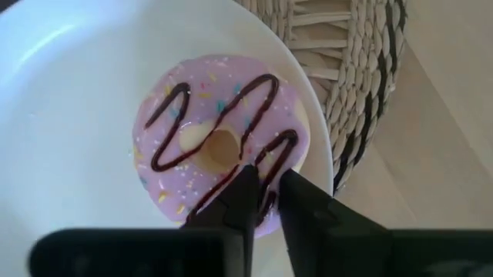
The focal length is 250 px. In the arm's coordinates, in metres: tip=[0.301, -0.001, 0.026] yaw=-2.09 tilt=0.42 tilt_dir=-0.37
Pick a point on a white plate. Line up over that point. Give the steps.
White plate: pixel (89, 50)
Spot straight below the gripper: (270, 180)
Error right in the image ≈ -0.099 m
Error up in the image ≈ 0.068 m
Image right, in the arm's axes = (cos(yaw), sin(yaw)) = (cos(-2.09), sin(-2.09)) = (-0.496, -0.868)
Image up, in the arm's axes = (-sin(yaw), cos(yaw)) = (0.868, -0.496)
Move = error right · image right + error up · image up = -0.099 · (-0.496, -0.868) + 0.068 · (0.868, -0.496) = (0.108, 0.052) m
Goal = tip + move = (0.301, -0.001) + (0.108, 0.052) = (0.409, 0.051) m
Distance to move = √(0.108² + 0.052²) = 0.120 m
Lined up to begin with (within 0.02 m)? 0.120 ≥ 0.02, so no
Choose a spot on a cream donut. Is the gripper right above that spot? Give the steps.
Cream donut: pixel (221, 121)
Spot straight below the gripper: (270, 180)
Error right in the image ≈ -0.020 m
Error up in the image ≈ 0.025 m
Image right, in the arm's axes = (cos(yaw), sin(yaw)) = (cos(-2.09), sin(-2.09)) = (-0.496, -0.868)
Image up, in the arm's axes = (-sin(yaw), cos(yaw)) = (0.868, -0.496)
Move = error right · image right + error up · image up = -0.020 · (-0.496, -0.868) + 0.025 · (0.868, -0.496) = (0.032, 0.005) m
Goal = tip + move = (0.301, -0.001) + (0.032, 0.005) = (0.333, 0.004) m
Distance to move = √(0.032² + 0.005²) = 0.032 m
Lined up (within 0.02 m)? 0.032 ≥ 0.02, so no
